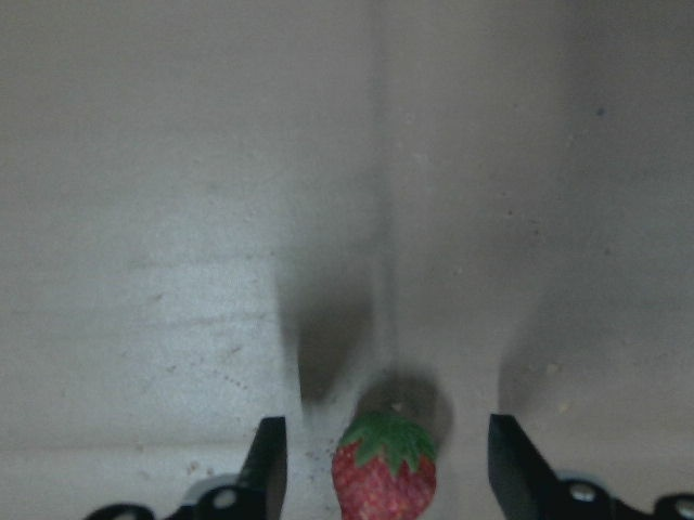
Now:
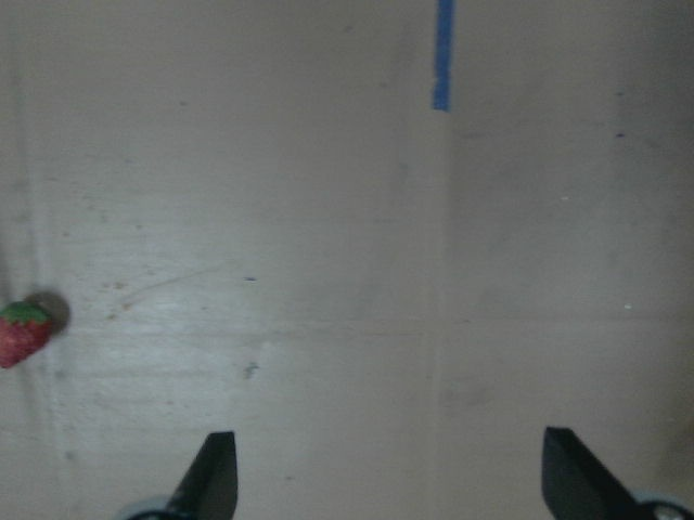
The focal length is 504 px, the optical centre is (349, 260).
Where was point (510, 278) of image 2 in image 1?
out of view
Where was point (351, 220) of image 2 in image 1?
out of view
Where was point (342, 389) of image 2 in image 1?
out of view
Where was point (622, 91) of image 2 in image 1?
out of view
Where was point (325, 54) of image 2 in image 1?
out of view
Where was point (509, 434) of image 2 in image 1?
out of view
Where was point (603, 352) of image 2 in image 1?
out of view
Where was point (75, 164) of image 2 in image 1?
[492, 126]
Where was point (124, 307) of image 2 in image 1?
[560, 410]
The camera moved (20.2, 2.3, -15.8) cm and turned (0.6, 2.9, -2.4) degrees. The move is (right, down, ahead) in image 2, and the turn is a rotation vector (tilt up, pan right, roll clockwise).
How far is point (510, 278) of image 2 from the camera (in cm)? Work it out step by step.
Match in image 1: out of view, so can't triangulate
Depth ≈ 31.9 cm
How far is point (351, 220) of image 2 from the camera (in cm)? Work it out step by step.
Match in image 1: out of view, so can't triangulate
Depth ≈ 31.2 cm
